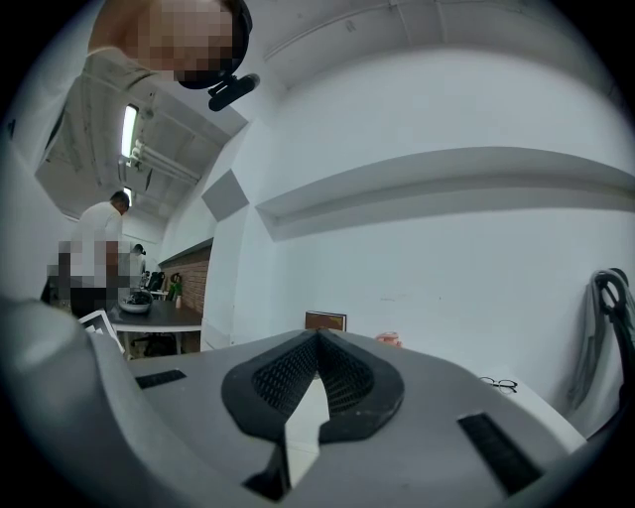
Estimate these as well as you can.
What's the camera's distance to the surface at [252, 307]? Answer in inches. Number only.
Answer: 25.4
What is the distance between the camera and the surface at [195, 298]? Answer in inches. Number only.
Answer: 50.9
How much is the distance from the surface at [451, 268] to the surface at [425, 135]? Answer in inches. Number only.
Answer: 17.8
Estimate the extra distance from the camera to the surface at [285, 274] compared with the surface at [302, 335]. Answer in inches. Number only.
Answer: 24.4
